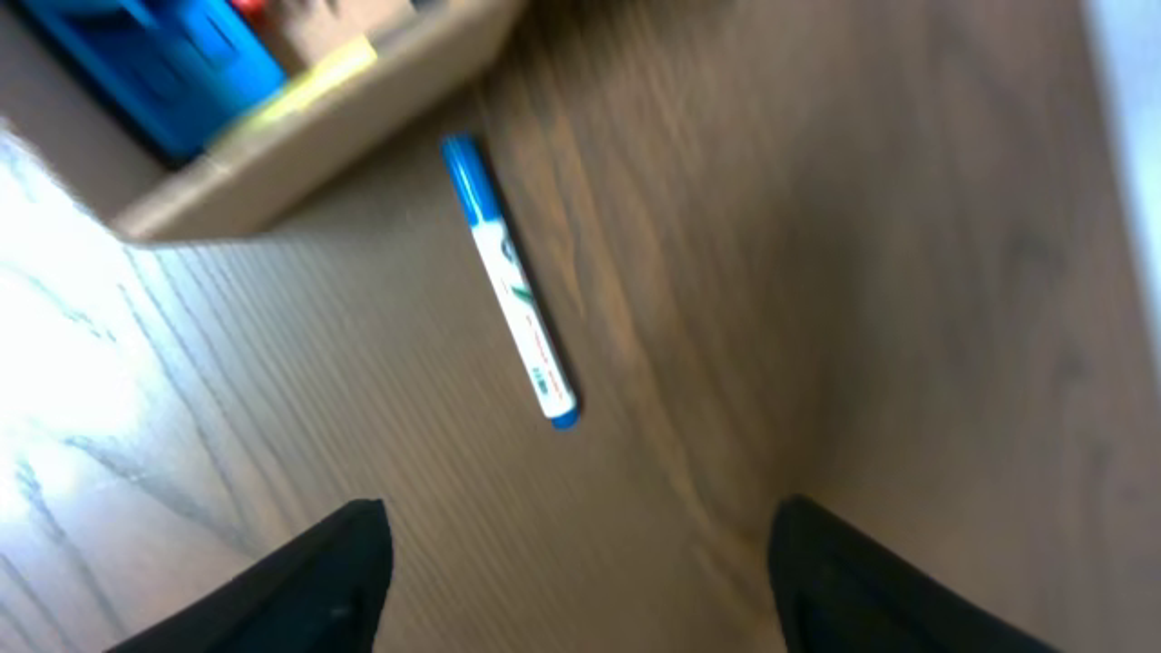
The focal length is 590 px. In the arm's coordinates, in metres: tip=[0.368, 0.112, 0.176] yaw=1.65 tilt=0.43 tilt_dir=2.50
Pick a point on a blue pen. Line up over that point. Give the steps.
Blue pen: at (461, 155)
Going straight down, the gripper lands at: (461, 355)
Offset right in the picture ≈ 0.000 m
Offset up in the picture ≈ 0.089 m
Picture right, in the arm's axes = (cos(yaw), sin(yaw)) = (cos(1.65), sin(1.65)) = (-0.079, 0.997)
Picture up, in the arm's axes = (-sin(yaw), cos(yaw)) = (-0.997, -0.079)
Move = offset right * picture right + offset up * picture up = 0.000 * (-0.079, 0.997) + 0.089 * (-0.997, -0.079) = (-0.089, -0.007) m
Target = tip + move = (0.368, 0.112) + (-0.089, -0.007) = (0.279, 0.105) m
Distance to move = sqrt((-0.089)^2 + (-0.007)^2) = 0.089 m
Lined up already (within 0.02 m)? 0.089 >= 0.02, so no
